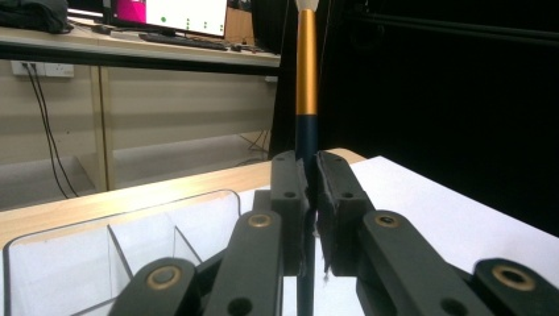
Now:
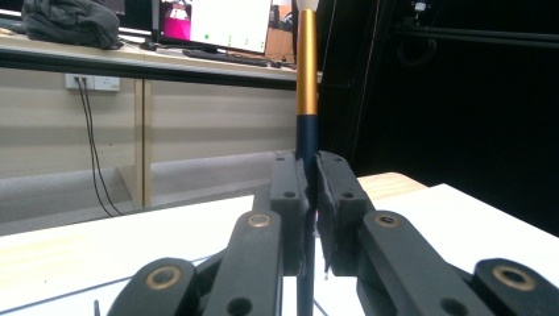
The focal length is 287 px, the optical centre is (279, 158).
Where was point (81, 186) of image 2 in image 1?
[38, 176]
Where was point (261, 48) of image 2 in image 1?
[221, 31]
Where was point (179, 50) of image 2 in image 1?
[135, 33]
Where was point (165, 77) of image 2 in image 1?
[123, 63]
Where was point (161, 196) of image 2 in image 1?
[126, 183]
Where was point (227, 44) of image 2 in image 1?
[185, 27]
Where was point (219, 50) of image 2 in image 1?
[177, 33]
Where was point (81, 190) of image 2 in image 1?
[38, 180]
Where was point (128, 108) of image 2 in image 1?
[85, 95]
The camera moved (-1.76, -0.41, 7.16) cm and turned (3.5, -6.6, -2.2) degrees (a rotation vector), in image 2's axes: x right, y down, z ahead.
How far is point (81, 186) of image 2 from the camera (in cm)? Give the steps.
In image 1: (38, 176)
Lens distortion: small
Without the rotation = (38, 176) rotated by (-3.5, 6.6, 2.2) degrees = (88, 184)
Parallax in x = 88 − 81 = 7 px, too small to triangulate
Depth ≈ 141.8 cm
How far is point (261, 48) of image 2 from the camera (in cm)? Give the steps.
In image 1: (221, 31)
Lens distortion: small
Without the rotation = (221, 31) rotated by (-3.5, 6.6, 2.2) degrees = (260, 52)
Parallax in y = 52 − 48 = 4 px, too small to triangulate
Depth ≈ 179.5 cm
